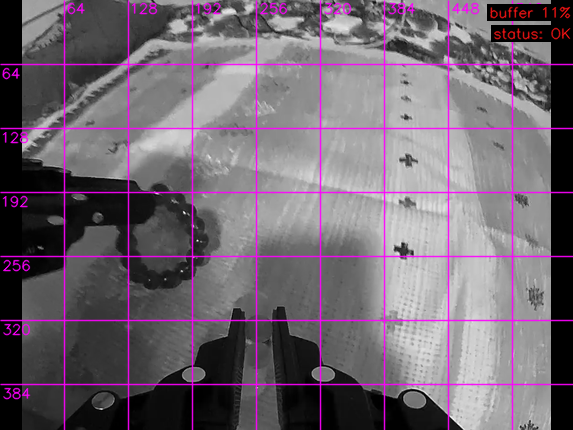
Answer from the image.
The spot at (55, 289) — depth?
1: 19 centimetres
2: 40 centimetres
1
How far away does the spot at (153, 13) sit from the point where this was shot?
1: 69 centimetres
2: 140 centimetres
1
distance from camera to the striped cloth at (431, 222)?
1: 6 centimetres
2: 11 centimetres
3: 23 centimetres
3
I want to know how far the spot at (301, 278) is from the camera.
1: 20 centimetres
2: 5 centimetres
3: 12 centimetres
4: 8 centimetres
1
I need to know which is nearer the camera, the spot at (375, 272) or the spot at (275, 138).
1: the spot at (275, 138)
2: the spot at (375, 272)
2
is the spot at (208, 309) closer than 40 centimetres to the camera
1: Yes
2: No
1
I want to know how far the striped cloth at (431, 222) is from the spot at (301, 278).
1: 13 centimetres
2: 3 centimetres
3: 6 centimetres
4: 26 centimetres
1
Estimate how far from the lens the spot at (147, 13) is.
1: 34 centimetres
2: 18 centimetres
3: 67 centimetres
3
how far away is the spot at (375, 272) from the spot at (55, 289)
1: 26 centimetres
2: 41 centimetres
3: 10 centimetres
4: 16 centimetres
1
